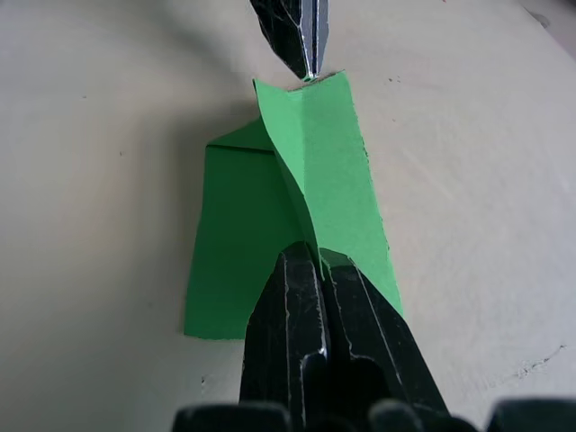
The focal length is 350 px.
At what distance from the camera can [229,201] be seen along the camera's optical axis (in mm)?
133

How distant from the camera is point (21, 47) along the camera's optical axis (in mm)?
144

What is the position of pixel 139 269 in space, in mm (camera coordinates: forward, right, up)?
(109, -46, -17)

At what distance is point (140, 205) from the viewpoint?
12.0 centimetres

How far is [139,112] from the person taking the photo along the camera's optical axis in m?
0.142

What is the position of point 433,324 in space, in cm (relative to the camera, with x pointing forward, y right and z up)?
(12.3, 5.1, -3.9)

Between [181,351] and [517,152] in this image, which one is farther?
[517,152]

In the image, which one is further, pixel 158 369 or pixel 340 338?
pixel 158 369

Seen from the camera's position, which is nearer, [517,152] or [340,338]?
[340,338]

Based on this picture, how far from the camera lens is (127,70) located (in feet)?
0.499

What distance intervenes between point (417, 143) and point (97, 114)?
145mm

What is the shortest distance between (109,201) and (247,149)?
0.057 meters

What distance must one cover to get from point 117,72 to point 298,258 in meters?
0.124

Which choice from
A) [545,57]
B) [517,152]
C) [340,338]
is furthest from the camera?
[545,57]

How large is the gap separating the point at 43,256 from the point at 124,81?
0.082m

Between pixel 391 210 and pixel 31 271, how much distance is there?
5.00 inches

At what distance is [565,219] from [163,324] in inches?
7.58

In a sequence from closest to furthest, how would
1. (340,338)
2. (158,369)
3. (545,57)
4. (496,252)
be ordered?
(340,338), (158,369), (496,252), (545,57)

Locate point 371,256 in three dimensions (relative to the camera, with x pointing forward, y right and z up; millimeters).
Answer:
(133, 31, -16)

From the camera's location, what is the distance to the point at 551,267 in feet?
0.503

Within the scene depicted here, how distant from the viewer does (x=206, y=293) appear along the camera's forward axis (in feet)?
0.375

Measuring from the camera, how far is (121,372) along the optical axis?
3.67 inches

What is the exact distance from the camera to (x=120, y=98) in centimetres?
14.3
